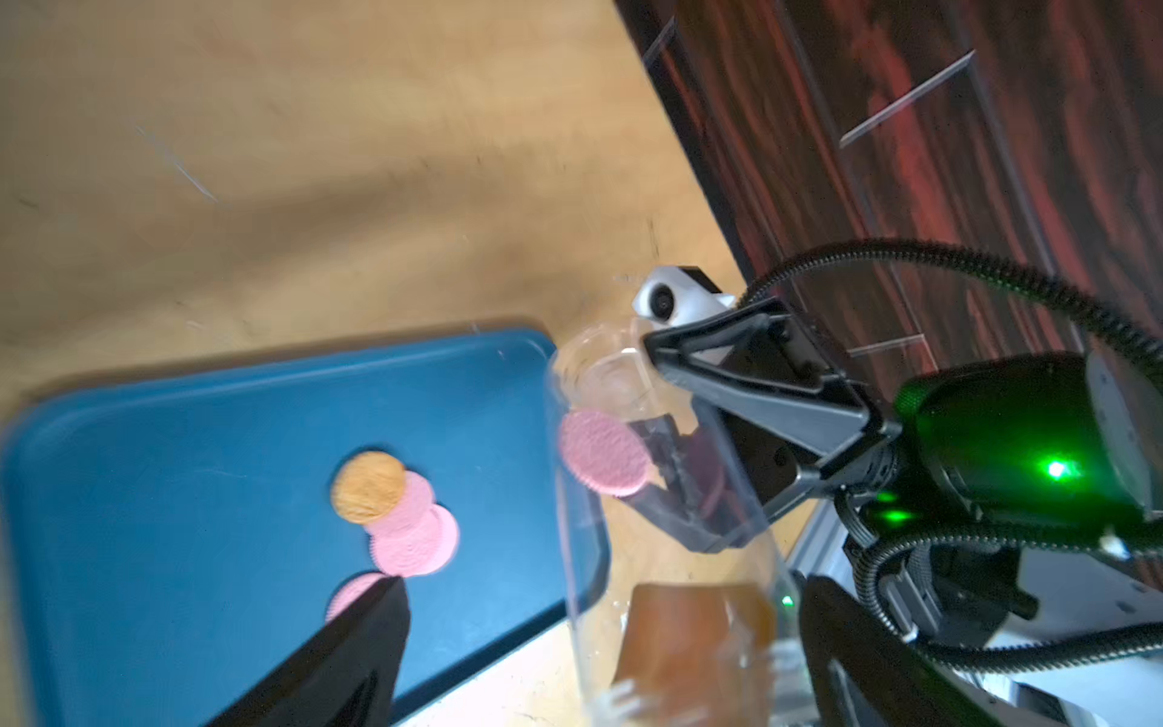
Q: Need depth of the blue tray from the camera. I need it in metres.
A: Around 0.220 meters.
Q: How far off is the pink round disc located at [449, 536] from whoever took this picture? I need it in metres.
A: The depth is 0.288 meters.
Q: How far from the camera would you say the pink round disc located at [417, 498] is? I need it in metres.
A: Looks like 0.280 meters.
